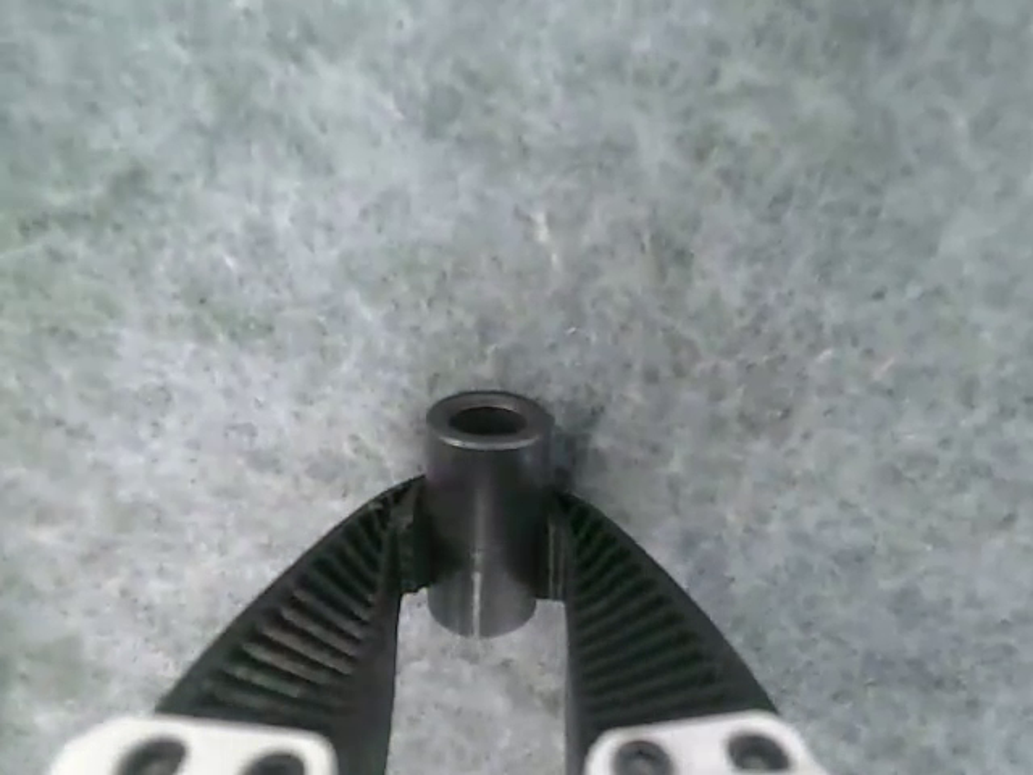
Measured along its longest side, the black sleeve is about 0.04 m.
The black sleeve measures 0.02 m across.
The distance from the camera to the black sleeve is 0.10 m.
